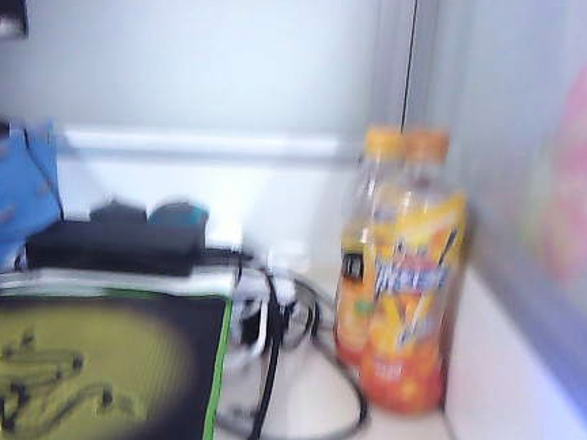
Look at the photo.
Q1. Need depth of the spot at (265, 33) from the camera.
A1. ~699 mm

Q2. Depth of the spot at (53, 198) from the viewer?
A2. ~712 mm

Q3. What depth does the camera see the spot at (272, 178) at?
A3. ~732 mm

Q4. The spot at (258, 65) vs the spot at (209, 326): is the first one nearer the camera?
A4. no

Q5. what is distance of the spot at (203, 27) to the camera
A5. ~697 mm

